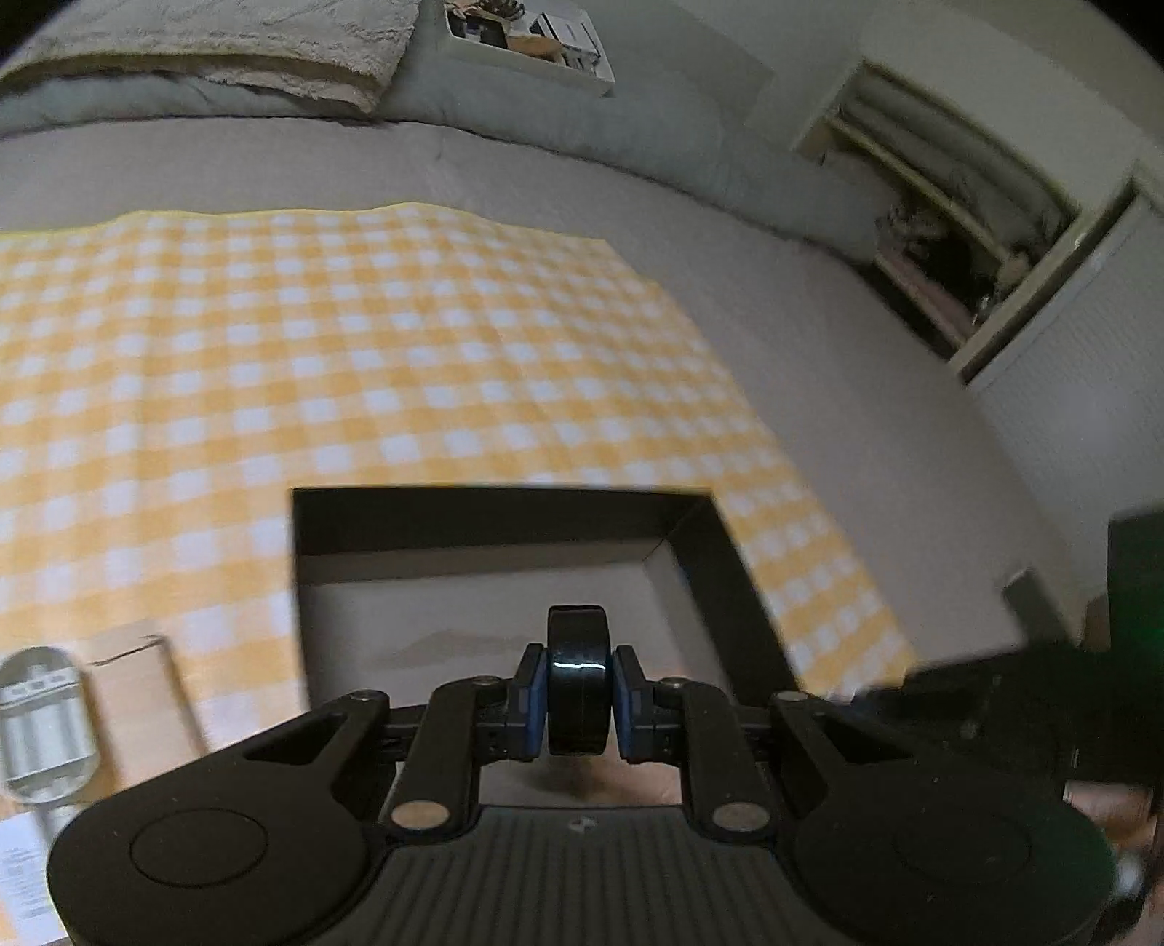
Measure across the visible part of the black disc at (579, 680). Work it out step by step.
Real span ≈ 4.1 cm
Endpoints: (579, 605), (579, 755)
Span in pixels = 755 - 605 = 150 px
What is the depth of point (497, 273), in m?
0.42
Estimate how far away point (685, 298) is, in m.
0.58
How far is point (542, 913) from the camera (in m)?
0.04
